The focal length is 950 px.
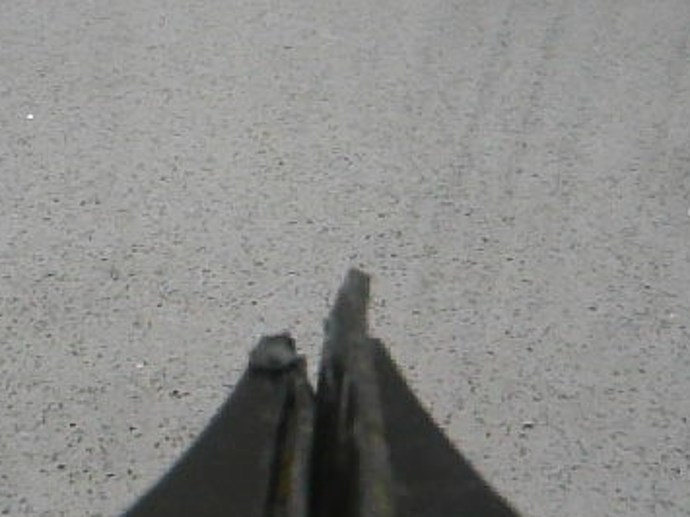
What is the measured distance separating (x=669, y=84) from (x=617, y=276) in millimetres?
228

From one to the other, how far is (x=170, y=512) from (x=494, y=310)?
360 millimetres

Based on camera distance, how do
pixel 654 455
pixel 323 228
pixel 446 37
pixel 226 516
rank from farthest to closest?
1. pixel 446 37
2. pixel 323 228
3. pixel 654 455
4. pixel 226 516

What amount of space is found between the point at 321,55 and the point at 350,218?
0.195m

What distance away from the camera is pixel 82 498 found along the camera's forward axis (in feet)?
1.104

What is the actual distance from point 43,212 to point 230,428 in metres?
0.402

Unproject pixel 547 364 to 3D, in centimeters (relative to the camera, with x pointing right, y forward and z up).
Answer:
(8.4, 40.3, -4.4)

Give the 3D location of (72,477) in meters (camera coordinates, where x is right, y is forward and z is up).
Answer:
(-0.096, 0.343, -0.077)

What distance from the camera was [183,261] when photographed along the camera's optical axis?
0.445 metres

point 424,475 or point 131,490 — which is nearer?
point 424,475

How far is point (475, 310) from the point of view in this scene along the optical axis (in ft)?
1.404

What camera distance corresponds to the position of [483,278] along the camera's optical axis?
1.464 feet

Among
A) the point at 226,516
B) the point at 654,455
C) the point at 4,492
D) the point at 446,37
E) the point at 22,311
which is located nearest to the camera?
the point at 226,516

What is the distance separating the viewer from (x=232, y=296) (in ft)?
1.400

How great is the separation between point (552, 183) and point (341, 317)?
0.414 metres

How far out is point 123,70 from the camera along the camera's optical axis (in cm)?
60.2

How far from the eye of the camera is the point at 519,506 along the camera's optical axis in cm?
34.3

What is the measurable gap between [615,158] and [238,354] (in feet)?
0.868

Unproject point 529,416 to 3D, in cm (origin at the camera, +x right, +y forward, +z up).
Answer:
(7.2, 37.8, -6.1)

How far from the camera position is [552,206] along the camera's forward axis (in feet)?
1.638

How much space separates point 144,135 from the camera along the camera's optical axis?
538mm

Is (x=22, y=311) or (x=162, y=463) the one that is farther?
(x=22, y=311)

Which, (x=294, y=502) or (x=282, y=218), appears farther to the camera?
(x=282, y=218)
